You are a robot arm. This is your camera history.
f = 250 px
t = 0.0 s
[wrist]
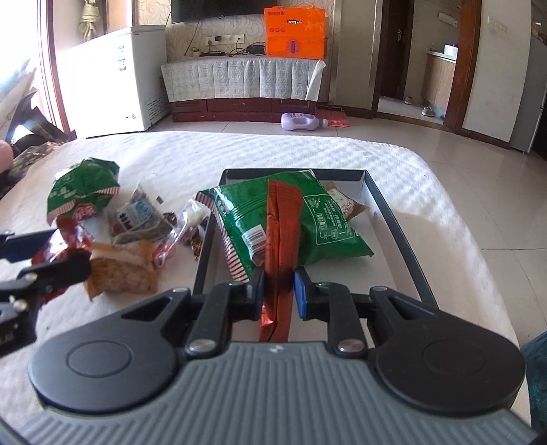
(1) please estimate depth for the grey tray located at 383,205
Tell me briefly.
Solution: The camera is 0.251 meters from the grey tray located at 383,205.
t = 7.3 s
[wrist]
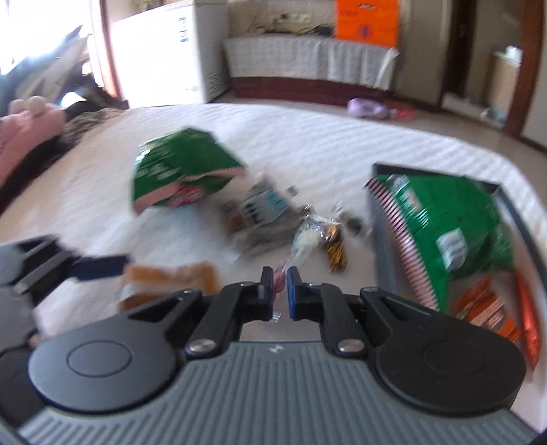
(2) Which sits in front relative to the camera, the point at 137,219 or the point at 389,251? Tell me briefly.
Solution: The point at 389,251 is closest.
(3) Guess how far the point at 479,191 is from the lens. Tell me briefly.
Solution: Estimated at 0.155 meters.
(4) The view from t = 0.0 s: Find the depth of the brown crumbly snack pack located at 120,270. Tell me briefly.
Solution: 0.190 meters or so.
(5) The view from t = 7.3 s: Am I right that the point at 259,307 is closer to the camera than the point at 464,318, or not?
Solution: Yes.
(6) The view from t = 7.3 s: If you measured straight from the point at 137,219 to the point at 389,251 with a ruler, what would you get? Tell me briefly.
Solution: Best guess: 0.249 meters.
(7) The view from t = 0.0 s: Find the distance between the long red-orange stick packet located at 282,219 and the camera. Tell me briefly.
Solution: The long red-orange stick packet located at 282,219 sits about 0.141 meters away.
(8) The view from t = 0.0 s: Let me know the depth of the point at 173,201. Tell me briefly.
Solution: It's roughly 0.316 meters from the lens.
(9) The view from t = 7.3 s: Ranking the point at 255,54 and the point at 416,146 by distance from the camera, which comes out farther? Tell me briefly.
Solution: The point at 255,54, by depth.
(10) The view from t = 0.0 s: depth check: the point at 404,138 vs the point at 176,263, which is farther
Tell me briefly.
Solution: I think the point at 404,138.
